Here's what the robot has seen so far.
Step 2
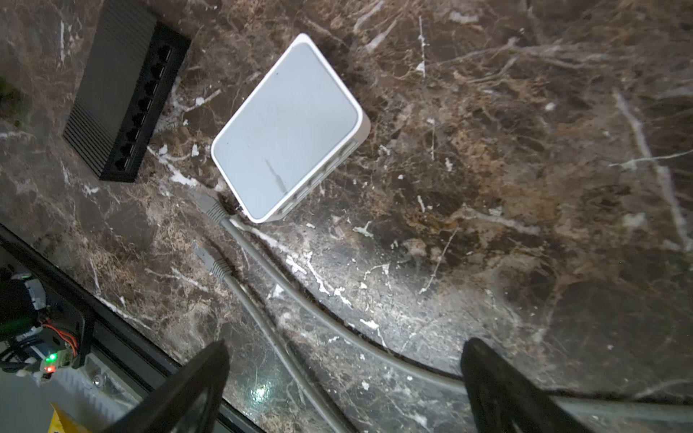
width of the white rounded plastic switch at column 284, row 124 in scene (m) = 0.10
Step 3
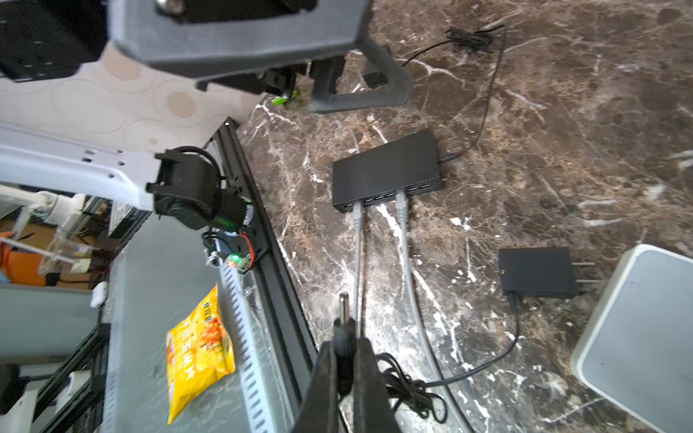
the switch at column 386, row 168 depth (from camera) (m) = 0.30
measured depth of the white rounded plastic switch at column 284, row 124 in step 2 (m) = 0.16
